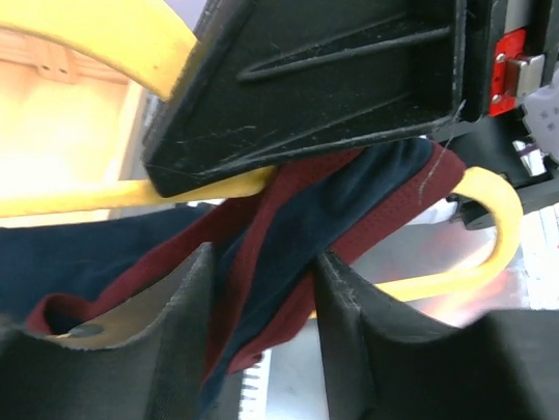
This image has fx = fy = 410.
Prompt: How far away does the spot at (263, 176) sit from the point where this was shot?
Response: 4.9 inches

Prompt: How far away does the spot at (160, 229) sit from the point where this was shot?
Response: 15.6 inches

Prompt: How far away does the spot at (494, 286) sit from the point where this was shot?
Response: 22.9 inches

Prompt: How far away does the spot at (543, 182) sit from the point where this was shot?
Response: 11.9 inches

